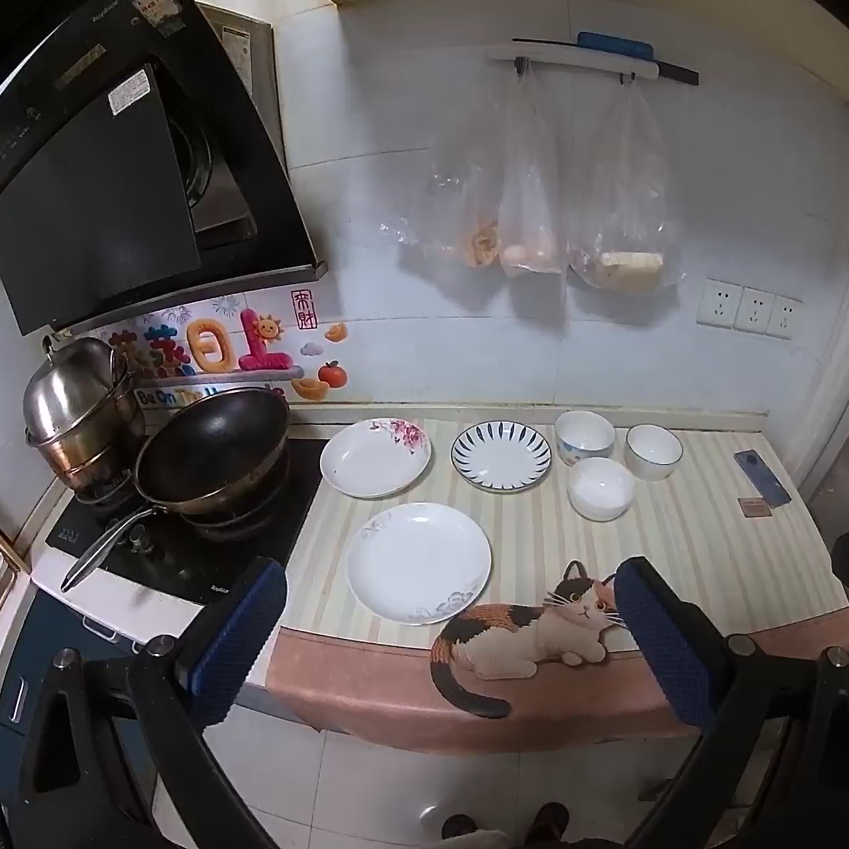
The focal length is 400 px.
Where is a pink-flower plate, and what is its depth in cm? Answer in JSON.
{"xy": [376, 457], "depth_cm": 76.6}
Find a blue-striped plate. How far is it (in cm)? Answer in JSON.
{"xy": [500, 455], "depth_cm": 75.3}
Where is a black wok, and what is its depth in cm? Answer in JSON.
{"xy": [214, 450], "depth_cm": 68.4}
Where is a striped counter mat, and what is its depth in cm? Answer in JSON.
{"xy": [695, 542], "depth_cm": 57.0}
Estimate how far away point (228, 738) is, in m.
0.913
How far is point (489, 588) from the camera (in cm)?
54.8
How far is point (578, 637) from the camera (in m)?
0.478
